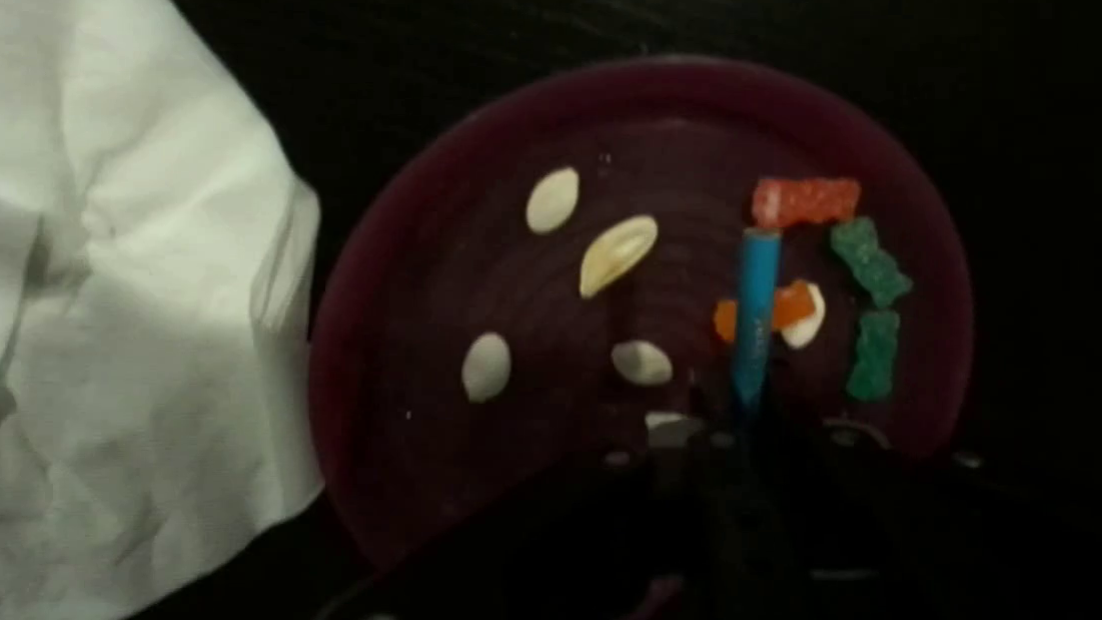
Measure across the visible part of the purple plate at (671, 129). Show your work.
Physical size ≈ 17.5 cm
Opposite edges: (311, 354), (950, 221)
Apparent size = sqrt((950 - 311)^2 + (354 - 221)^2) = 653 px
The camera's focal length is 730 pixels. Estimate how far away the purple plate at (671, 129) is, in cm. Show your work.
Distance from the camera = focal length * physical size / apparent size = 730 * 17.5 / 653 = 19.6 cm
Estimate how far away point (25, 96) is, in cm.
16.1
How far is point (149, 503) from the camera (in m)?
0.207
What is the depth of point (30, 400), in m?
0.190
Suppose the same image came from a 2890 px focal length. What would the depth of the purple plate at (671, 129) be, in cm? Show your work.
Distance from the camera = focal length * physical size / apparent size = 2890 * 17.5 / 653 = 77.5 cm
